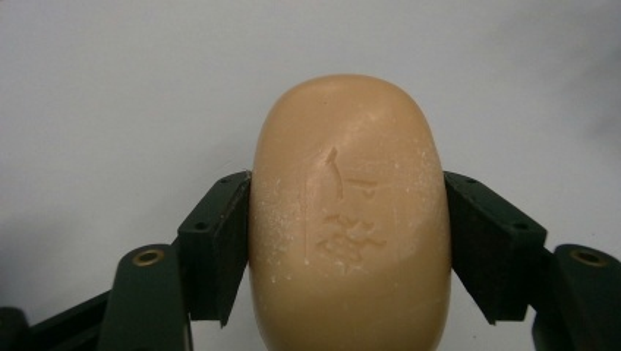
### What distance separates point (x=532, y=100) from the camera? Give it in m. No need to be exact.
0.21 m

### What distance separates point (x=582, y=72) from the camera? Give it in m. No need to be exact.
0.22 m

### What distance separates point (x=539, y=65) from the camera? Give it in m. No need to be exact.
0.23 m

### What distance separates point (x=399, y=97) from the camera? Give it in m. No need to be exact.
0.09 m

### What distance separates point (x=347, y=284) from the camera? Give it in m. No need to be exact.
0.07 m

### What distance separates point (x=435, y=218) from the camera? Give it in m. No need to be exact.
0.08 m

